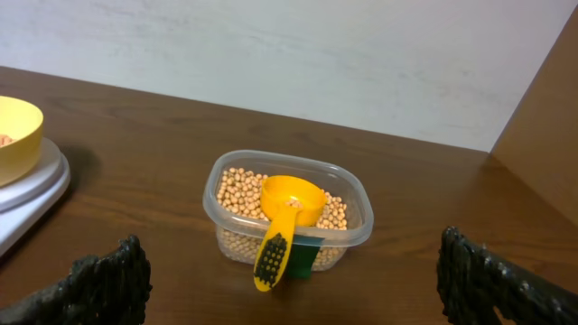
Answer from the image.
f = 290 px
Quick check: the scale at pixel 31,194 or the bowl at pixel 21,114, which is closer to the claw? Reply in plain English.
Go with the scale.
How far does the scoop at pixel 285,190 lie from the point of view of this shot? (in metres) No need to be exact. Reply in plain English.
Maybe 0.31 metres.
